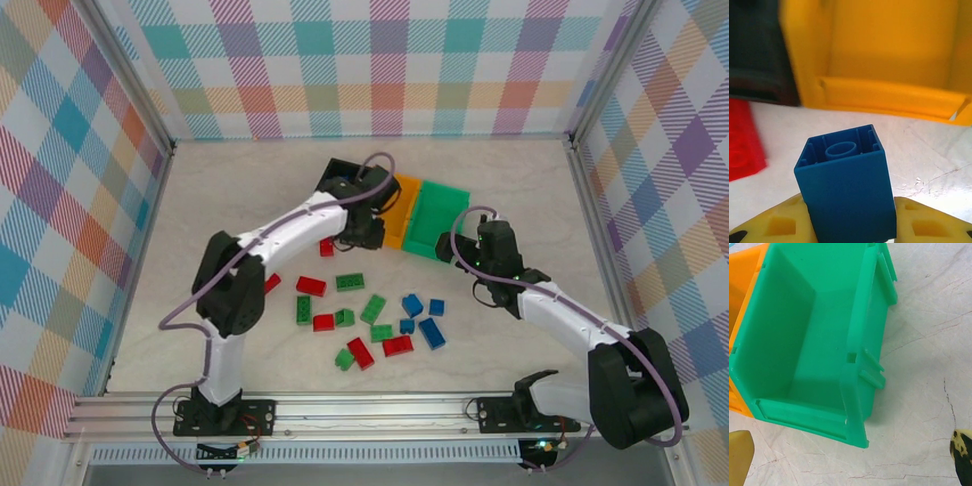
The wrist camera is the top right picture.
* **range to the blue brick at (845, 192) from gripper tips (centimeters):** 2.4
